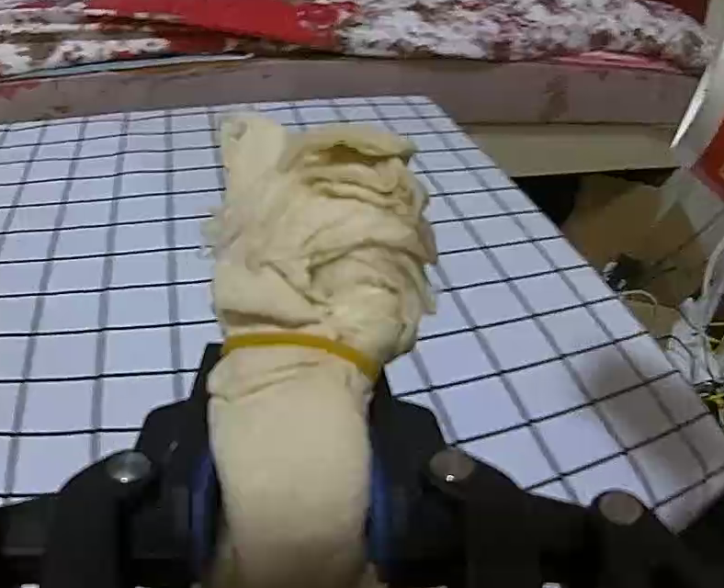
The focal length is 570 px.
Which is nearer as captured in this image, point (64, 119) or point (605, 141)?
point (64, 119)

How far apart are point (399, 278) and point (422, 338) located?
0.790 ft

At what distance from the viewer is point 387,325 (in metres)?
0.101

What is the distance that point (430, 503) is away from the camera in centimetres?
7.9

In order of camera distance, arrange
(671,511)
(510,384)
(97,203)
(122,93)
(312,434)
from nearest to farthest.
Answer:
(312,434), (671,511), (510,384), (97,203), (122,93)

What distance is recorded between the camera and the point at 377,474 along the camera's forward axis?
84 millimetres

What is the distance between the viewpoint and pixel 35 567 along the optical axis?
0.211ft

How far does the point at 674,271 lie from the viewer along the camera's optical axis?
3.154 ft

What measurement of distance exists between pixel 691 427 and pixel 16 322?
1.389ft

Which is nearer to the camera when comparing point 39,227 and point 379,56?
point 39,227

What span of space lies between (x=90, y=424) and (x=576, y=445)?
25.9 cm

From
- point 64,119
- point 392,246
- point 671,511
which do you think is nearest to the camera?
point 392,246

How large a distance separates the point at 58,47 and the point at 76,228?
0.302 m

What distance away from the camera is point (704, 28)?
2.833 ft

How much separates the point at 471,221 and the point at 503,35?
415 mm

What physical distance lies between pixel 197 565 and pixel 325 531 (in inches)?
0.75

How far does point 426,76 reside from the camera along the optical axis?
70.0 centimetres

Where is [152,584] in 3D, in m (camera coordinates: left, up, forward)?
(0.028, -0.043, 0.070)

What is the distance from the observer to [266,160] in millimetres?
111

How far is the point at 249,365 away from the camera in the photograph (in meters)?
0.092

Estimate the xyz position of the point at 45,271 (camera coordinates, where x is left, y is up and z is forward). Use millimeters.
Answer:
(218, 10, 346)

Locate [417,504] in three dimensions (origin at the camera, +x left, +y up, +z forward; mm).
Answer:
(-9, -31, 78)

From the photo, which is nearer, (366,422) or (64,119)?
(366,422)
